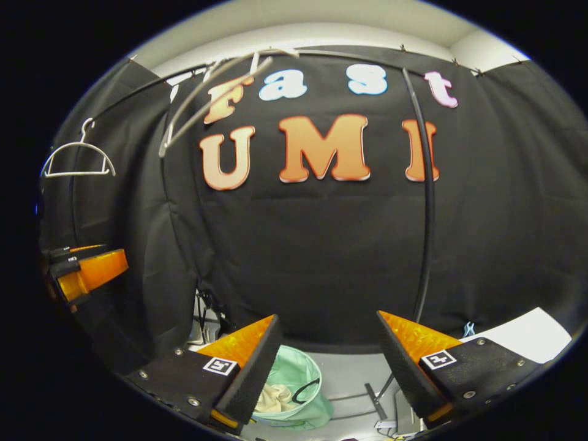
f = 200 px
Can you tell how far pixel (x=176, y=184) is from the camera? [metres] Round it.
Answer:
The depth is 0.93 meters.
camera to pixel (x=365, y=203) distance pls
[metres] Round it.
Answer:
That's 0.77 meters.
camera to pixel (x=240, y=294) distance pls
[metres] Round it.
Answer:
Around 1.01 meters.
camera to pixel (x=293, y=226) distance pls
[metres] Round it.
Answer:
The depth is 0.85 meters.
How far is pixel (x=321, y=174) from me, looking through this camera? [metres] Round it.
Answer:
Maybe 0.78 meters.
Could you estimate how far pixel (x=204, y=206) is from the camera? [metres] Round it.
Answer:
Roughly 0.95 meters from the viewpoint.
